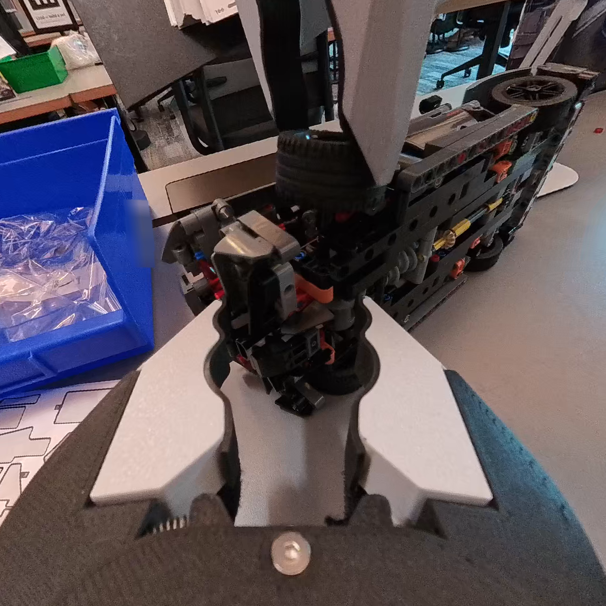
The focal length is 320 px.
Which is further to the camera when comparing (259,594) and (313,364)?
(313,364)

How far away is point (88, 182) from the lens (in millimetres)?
386

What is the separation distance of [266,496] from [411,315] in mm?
150

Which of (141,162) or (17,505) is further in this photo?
(141,162)

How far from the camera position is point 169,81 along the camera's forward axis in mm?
217

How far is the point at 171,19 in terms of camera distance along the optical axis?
0.705 feet

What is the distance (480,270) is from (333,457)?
193 mm

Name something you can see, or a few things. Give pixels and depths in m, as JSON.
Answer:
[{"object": "dark grey Lego car", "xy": [447, 215], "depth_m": 0.180}, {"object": "black wheel", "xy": [320, 166], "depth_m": 0.112}, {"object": "grey table", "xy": [529, 363], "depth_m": 0.206}]

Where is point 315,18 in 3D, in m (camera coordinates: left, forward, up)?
(-0.004, 0.129, 0.103)

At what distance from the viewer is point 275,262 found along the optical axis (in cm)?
11.6

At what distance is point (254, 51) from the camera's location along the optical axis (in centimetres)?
12.6

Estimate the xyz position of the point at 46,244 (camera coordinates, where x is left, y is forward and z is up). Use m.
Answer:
(0.280, 0.344, 0.060)

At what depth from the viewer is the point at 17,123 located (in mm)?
1323

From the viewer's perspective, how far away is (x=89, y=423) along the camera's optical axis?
7.1 cm

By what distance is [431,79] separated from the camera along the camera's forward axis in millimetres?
3159

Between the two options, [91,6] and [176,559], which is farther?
[91,6]

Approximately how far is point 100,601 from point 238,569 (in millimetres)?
19

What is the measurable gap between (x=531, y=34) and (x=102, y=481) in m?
0.676
